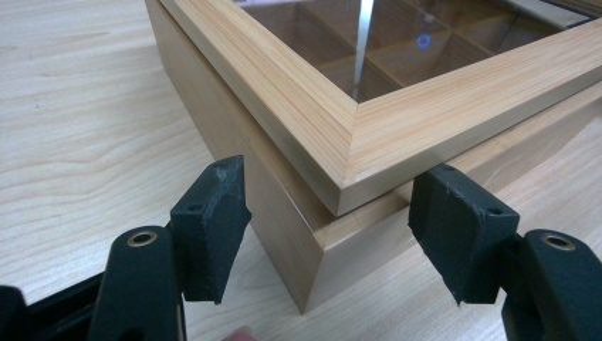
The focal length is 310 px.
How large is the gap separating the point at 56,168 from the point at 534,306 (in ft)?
0.78

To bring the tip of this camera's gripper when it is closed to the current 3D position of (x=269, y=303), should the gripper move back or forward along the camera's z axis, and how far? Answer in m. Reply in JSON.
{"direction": "forward", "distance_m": 0.037}

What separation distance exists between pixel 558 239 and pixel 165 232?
3.32 inches

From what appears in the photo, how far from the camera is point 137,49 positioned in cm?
27.5

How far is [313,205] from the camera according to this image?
0.09 metres

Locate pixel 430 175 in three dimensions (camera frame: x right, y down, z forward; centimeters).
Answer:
(3.6, 0.1, 8.5)

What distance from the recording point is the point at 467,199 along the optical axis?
72mm

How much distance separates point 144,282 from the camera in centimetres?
5.5

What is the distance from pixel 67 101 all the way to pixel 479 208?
0.27 metres

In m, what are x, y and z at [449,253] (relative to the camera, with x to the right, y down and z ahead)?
(0.038, 0.021, 0.079)

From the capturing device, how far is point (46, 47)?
265mm

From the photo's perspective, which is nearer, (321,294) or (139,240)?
(139,240)

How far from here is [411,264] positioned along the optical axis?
0.549 ft

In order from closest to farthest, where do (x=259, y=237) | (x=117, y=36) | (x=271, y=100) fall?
1. (x=271, y=100)
2. (x=259, y=237)
3. (x=117, y=36)

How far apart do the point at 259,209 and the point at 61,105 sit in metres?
0.19

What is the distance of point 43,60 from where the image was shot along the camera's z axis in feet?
0.84

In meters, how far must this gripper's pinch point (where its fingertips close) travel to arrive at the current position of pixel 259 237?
0.07

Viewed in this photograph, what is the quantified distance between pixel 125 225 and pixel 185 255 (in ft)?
0.40

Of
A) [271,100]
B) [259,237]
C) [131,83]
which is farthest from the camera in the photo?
[131,83]

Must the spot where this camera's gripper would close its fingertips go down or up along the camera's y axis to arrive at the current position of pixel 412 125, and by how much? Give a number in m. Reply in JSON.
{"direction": "up", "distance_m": 0.020}

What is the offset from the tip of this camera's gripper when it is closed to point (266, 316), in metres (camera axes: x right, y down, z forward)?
(-0.026, 0.062, 0.033)

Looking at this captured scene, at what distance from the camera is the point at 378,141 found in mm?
80

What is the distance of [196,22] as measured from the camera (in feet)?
0.40

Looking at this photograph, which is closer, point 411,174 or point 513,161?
point 411,174

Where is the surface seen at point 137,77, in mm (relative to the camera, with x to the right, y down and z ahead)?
(-134, -76, 250)

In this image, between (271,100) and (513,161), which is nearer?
(271,100)

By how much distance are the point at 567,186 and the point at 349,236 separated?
0.705 ft
